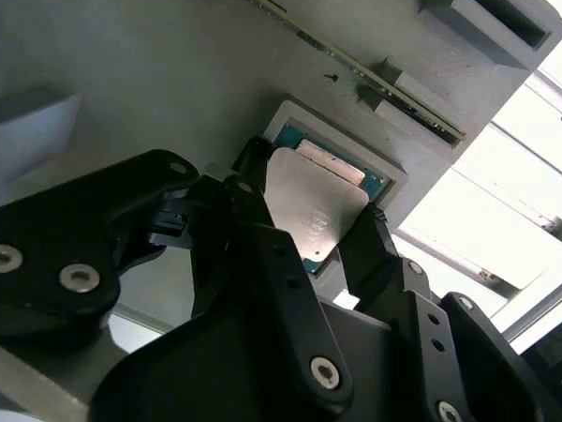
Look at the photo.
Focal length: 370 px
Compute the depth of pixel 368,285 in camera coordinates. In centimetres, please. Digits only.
13

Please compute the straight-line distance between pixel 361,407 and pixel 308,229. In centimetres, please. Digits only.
9

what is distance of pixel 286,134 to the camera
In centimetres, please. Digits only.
14

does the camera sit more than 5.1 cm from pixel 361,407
Yes

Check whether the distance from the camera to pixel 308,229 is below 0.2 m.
Yes

